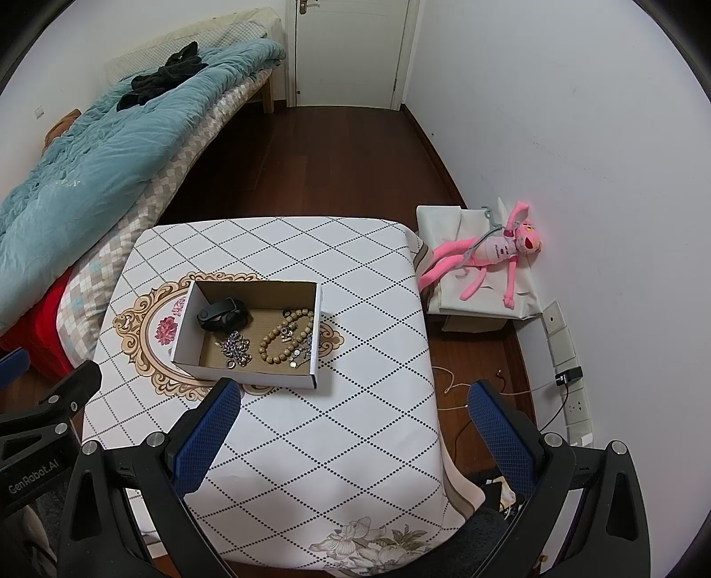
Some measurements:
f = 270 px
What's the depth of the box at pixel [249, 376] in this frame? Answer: 0.288 m.
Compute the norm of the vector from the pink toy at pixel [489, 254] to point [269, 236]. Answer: 0.627 m.
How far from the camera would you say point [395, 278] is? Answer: 0.435 m.
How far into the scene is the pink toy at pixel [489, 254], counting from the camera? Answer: 0.746 m.
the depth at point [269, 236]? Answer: 0.460 m.
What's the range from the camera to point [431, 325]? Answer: 0.881 m.
